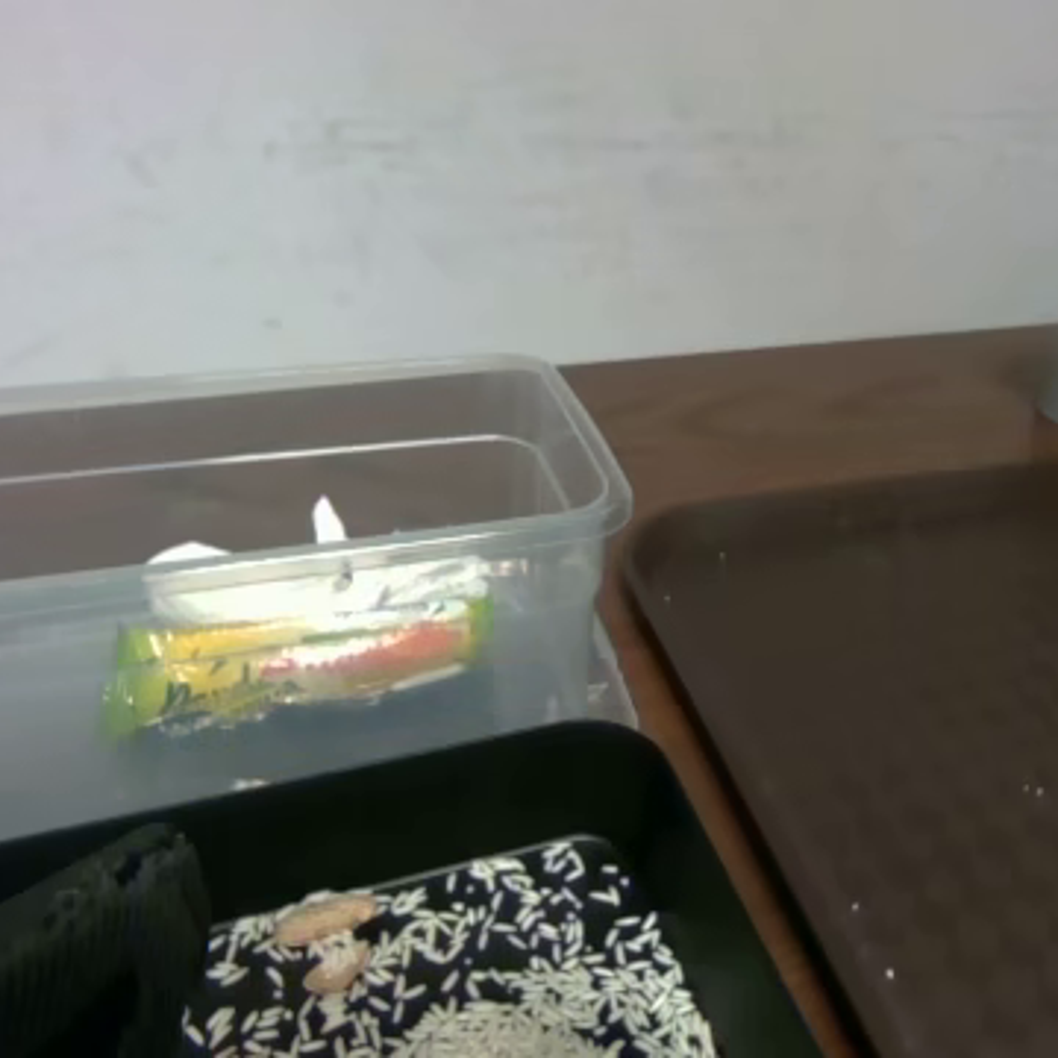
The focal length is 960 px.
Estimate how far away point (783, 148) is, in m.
0.600
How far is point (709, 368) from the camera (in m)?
0.631
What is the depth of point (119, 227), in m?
0.501
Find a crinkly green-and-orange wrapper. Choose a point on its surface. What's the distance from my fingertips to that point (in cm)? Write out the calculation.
Where the fingertips would meet: pixel (633, 868), depth ≈ 9.5 cm
Crinkly green-and-orange wrapper: pixel (201, 677), depth ≈ 25.8 cm
Forward = object depth - fingertip depth = 25.8 - 9.5 = 16.3 cm
Right of the fingertips ≈ -11.9 cm
Down from the fingertips ≈ 0.6 cm
Distance = √(forward² + right² + down²) = √(16.3² + (-11.9)² + 0.6²) = 20.2 cm
